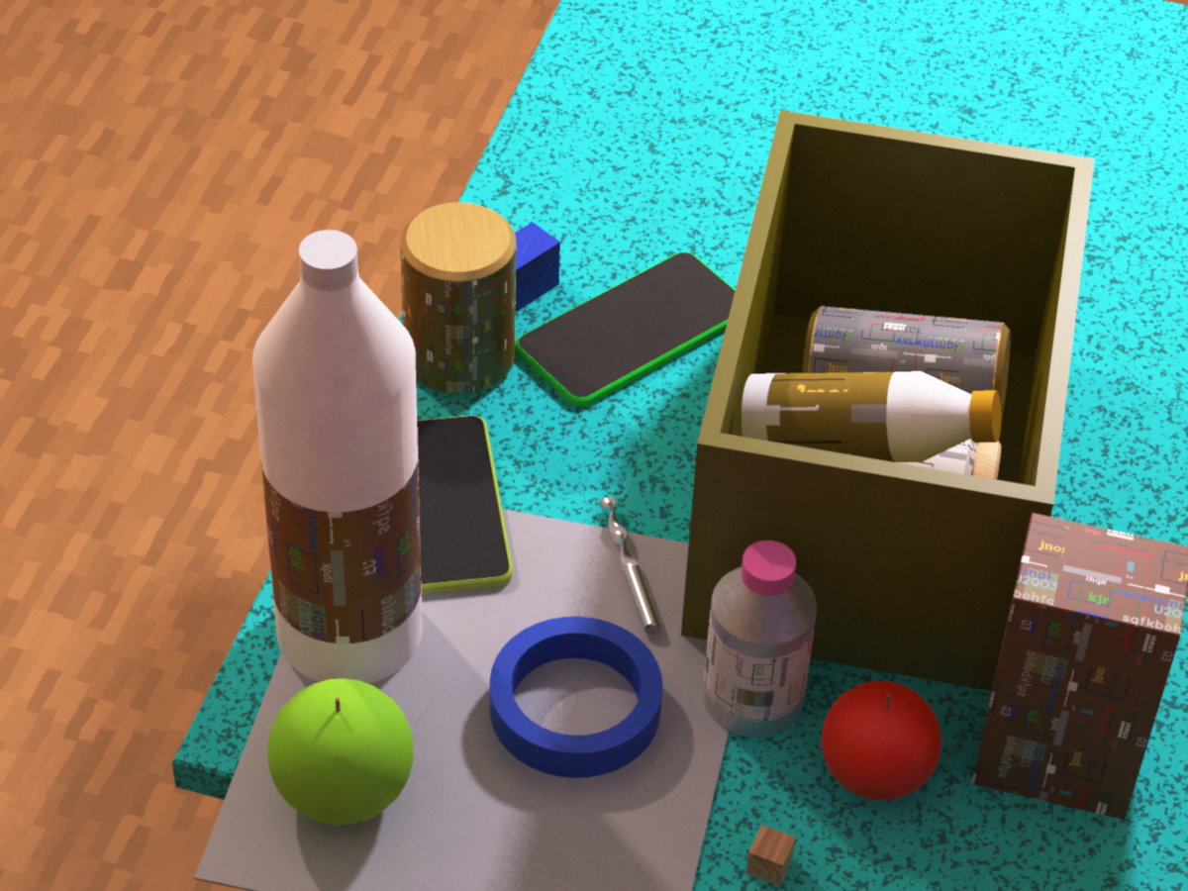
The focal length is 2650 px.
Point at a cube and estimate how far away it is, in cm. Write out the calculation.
Pixel: (770, 855)
Endpoints: (762, 878), (779, 831)
Apparent span = √((779 - 762)² + (878 - 831)²) = 50 px
Actual span ≈ 2.8 cm
Distance = focal length · actual span / apparent span = 2650 · 2.8 / 50 = 148.4 cm
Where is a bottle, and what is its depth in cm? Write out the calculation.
Pixel: (759, 643)
Endpoints: (709, 632), (811, 644)
Apparent span = √((811 - 709)² + (644 - 632)²) = 103 px
Actual span ≈ 5.8 cm
Distance = focal length · actual span / apparent span = 2650 · 5.8 / 103 = 149.2 cm
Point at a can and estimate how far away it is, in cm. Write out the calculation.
Pixel: (459, 296)
Endpoints: (457, 202), (457, 393)
Apparent span = 393 - 202 = 191 px
Actual span ≈ 12.6 cm
Distance = focal length · actual span / apparent span = 2650 · 12.6 / 191 = 174.8 cm
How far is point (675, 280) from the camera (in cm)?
181.8
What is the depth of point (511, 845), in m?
1.502
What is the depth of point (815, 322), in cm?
164.0
